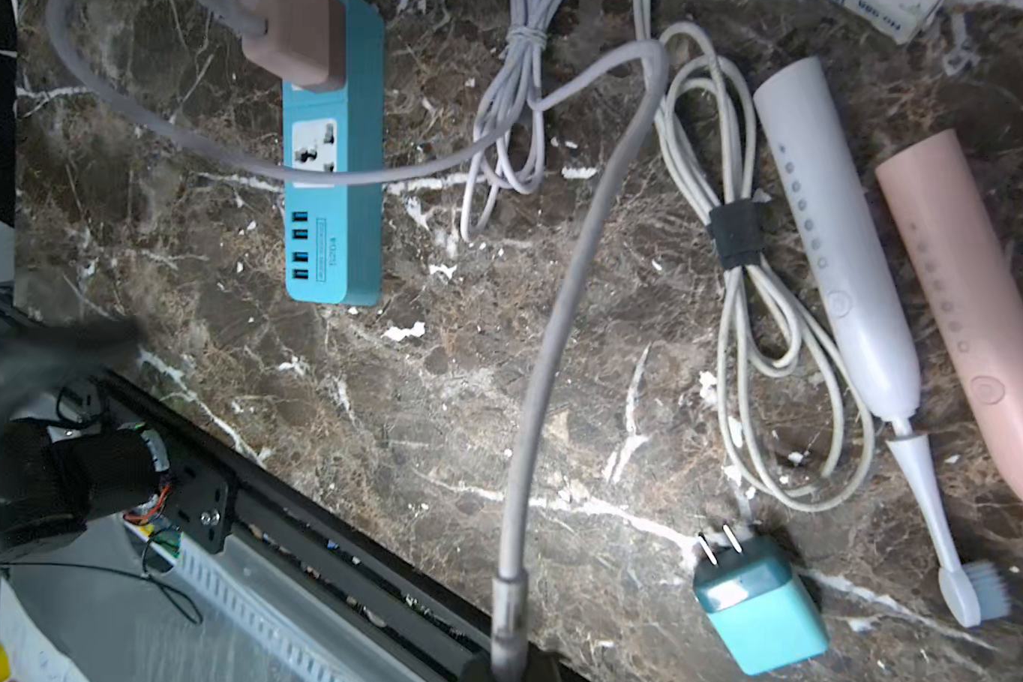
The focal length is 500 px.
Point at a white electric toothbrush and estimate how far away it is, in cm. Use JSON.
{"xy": [795, 110], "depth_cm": 19.7}
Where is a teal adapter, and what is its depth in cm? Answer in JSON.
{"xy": [750, 592], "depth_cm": 22.3}
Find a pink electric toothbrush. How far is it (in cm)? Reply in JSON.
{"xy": [925, 179], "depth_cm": 18.4}
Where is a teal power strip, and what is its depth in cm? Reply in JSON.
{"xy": [330, 123], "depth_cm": 28.2}
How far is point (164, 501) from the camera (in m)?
0.42
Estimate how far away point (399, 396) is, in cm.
32.4
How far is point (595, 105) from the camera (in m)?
0.25
